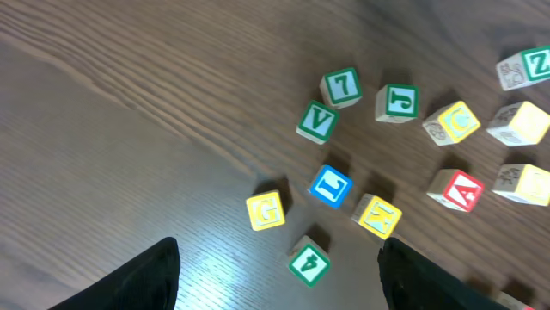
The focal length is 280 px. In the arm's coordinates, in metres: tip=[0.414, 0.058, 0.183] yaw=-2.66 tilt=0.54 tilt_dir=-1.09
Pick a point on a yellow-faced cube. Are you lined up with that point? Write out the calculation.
Yellow-faced cube: at (264, 206)
Going straight down, the gripper lands at: (274, 207)
Gap right in the picture ≈ -0.011 m
Gap up in the picture ≈ 0.001 m
Picture right, in the arm's axes = (cos(yaw), sin(yaw)) = (cos(-2.66), sin(-2.66)) = (-0.886, -0.463)
Picture up, in the arm's axes = (-sin(yaw), cos(yaw)) = (0.463, -0.886)
Move = gap right × picture right + gap up × picture up = -0.011 × (-0.886, -0.463) + 0.001 × (0.463, -0.886) = (0.010, 0.004) m
Target = tip + move = (0.414, 0.058) + (0.010, 0.004) = (0.424, 0.062) m
Distance to move = √(0.010² + 0.004²) = 0.011 m
Lined up (within 0.02 m)? 0.011 < 0.02, so yes
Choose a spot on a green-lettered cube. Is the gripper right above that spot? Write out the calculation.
Green-lettered cube: at (396, 96)
Going straight down, the gripper lands at: (274, 207)
Gap right in the picture ≈ 0.111 m
Gap up in the picture ≈ 0.104 m
Picture right, in the arm's axes = (cos(yaw), sin(yaw)) = (cos(-2.66), sin(-2.66)) = (-0.886, -0.463)
Picture up, in the arm's axes = (-sin(yaw), cos(yaw)) = (0.463, -0.886)
Move = gap right × picture right + gap up × picture up = 0.111 × (-0.886, -0.463) + 0.104 × (0.463, -0.886) = (-0.050, -0.144) m
Target = tip + move = (0.414, 0.058) + (-0.050, -0.144) = (0.364, -0.086) m
Distance to move = √((-0.050)² + (-0.144)²) = 0.152 m
Lined up (within 0.02 m)? 0.152 ≥ 0.02, so no
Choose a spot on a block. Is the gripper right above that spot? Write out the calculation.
Block: at (455, 189)
Going straight down, the gripper lands at: (274, 207)
Gap right in the picture ≈ 0.164 m
Gap up in the picture ≈ 0.018 m
Picture right, in the arm's axes = (cos(yaw), sin(yaw)) = (cos(-2.66), sin(-2.66)) = (-0.886, -0.463)
Picture up, in the arm's axes = (-sin(yaw), cos(yaw)) = (0.463, -0.886)
Move = gap right × picture right + gap up × picture up = 0.164 × (-0.886, -0.463) + 0.018 × (0.463, -0.886) = (-0.137, -0.092) m
Target = tip + move = (0.414, 0.058) + (-0.137, -0.092) = (0.277, -0.034) m
Distance to move = √((-0.137)² + (-0.092)²) = 0.165 m
Lined up (within 0.02 m)? 0.165 ≥ 0.02, so no
